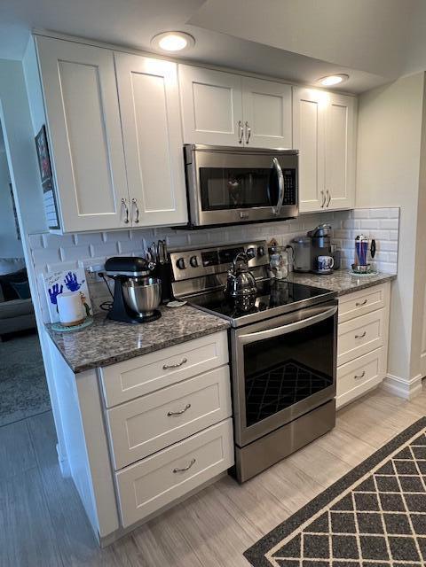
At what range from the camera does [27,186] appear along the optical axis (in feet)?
5.71

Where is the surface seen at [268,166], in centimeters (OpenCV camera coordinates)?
(32, -67, 199)

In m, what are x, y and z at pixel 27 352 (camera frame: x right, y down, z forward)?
(-2.09, 0.77, 3.88)

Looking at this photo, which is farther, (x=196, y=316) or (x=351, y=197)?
(x=351, y=197)

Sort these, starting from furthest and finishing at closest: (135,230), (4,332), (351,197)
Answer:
(4,332), (351,197), (135,230)

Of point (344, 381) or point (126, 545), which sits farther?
point (344, 381)

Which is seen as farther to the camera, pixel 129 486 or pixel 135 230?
pixel 135 230

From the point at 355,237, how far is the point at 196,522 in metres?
2.12

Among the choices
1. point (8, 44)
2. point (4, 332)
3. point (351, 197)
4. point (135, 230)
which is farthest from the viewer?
point (4, 332)

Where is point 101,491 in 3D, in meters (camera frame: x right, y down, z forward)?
(-0.46, 0.86, 1.42)

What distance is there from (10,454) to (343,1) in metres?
3.20

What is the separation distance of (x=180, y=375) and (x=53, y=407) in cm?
90

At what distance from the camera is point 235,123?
74.6 inches

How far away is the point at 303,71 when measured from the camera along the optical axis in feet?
6.36

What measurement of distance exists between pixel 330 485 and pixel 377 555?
374 millimetres

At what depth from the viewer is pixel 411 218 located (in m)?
2.29

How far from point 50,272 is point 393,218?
2210 millimetres

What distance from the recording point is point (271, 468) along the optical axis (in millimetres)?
1926

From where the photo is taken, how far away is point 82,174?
153cm

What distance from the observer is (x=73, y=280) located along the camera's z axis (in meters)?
1.81

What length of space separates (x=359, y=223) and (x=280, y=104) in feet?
3.57

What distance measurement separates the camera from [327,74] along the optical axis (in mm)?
2020

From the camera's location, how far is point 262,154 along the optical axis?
1.96 metres
